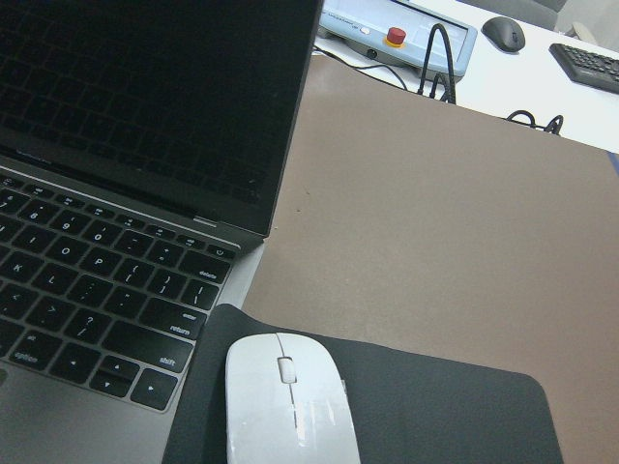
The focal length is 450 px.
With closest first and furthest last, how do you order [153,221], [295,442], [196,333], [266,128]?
[295,442] → [266,128] → [196,333] → [153,221]

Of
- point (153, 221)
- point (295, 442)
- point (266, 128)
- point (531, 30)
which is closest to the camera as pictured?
point (295, 442)

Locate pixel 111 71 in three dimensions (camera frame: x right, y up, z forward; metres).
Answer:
(-0.089, 0.074, 0.202)

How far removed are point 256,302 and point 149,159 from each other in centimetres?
10.0

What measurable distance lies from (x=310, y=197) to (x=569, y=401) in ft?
0.691

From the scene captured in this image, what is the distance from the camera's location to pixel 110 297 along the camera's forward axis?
233mm

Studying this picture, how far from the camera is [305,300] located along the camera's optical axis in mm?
270

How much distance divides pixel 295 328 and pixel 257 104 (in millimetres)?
125

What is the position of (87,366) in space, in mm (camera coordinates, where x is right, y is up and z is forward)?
(-103, -62, 208)

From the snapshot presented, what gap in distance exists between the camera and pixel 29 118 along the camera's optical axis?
0.803 feet

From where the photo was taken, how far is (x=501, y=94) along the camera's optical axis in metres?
0.747

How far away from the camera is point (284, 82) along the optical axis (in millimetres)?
187

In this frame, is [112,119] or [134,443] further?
[112,119]

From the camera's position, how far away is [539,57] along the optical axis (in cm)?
89.7

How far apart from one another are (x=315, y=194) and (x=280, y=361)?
0.507 ft

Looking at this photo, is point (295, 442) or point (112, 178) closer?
point (295, 442)

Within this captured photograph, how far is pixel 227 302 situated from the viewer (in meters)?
0.250

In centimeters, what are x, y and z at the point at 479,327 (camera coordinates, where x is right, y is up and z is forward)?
(10.9, -6.0, 28.9)

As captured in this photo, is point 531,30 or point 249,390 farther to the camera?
point 531,30

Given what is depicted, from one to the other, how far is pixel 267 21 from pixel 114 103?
0.097 meters

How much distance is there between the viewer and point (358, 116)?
1.368ft

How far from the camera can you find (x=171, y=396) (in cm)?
21.0

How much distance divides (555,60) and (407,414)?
0.929m
